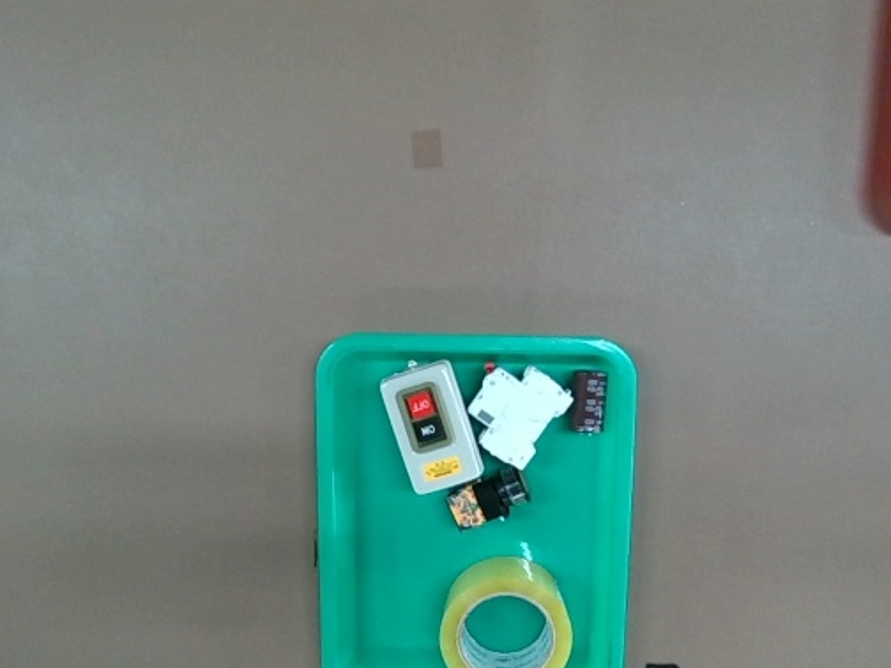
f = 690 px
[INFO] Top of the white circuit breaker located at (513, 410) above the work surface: 3.7 cm
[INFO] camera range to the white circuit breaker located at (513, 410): 55.2 cm
